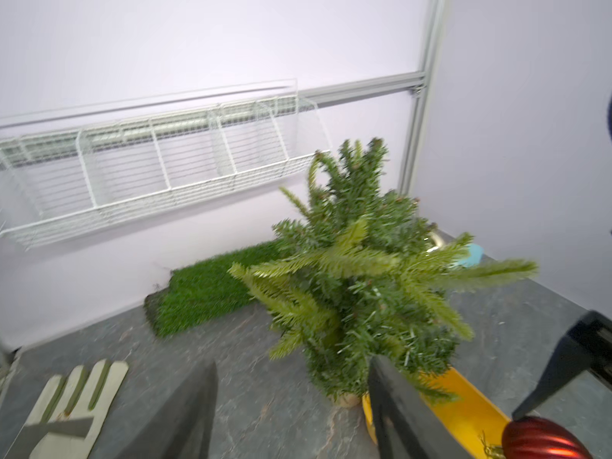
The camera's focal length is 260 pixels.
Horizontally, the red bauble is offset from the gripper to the right.
